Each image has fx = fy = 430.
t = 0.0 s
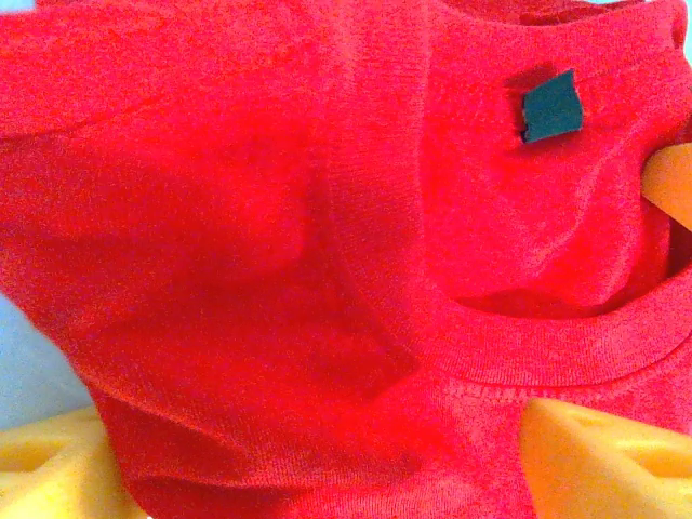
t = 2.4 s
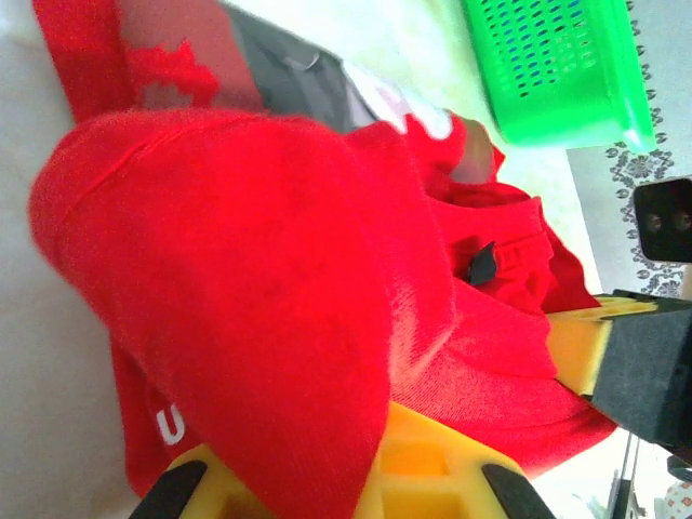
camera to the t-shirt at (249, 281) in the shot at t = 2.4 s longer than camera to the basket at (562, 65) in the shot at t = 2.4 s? No.
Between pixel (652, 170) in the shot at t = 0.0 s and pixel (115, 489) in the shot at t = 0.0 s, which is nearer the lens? Pixel (115, 489) in the shot at t = 0.0 s.
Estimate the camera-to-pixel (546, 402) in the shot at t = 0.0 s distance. ~3.4 inches.
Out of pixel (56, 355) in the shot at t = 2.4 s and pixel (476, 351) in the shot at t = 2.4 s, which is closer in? Pixel (56, 355) in the shot at t = 2.4 s.
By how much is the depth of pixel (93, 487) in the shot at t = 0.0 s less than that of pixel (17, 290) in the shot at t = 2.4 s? 1.1 inches.
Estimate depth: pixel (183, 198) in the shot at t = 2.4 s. ~2.5 inches.
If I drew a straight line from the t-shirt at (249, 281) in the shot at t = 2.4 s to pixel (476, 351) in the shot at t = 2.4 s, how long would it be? ~4.1 inches.
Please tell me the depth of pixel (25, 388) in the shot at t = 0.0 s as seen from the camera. ~3.2 inches.
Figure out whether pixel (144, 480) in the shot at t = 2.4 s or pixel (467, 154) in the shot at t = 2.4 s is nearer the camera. Pixel (144, 480) in the shot at t = 2.4 s.
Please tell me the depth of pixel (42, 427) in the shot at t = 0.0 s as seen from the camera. ~3.0 inches.
